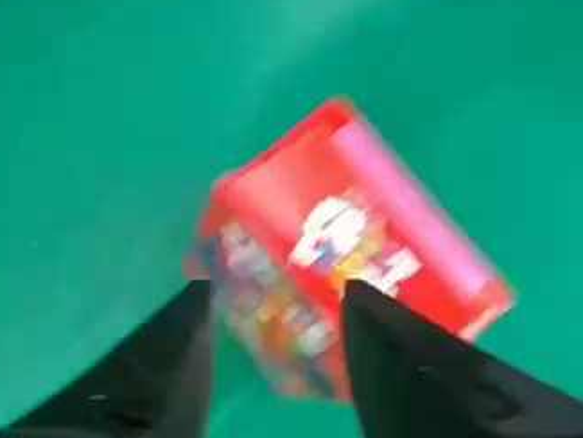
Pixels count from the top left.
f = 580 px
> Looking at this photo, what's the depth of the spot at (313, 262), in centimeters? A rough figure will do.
14 cm
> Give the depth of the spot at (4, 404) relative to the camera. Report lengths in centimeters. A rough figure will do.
23 cm
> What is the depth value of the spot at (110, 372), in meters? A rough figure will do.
0.07 m
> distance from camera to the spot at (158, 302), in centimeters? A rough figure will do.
25 cm
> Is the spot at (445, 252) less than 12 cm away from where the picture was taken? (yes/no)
no
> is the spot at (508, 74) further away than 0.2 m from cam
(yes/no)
yes
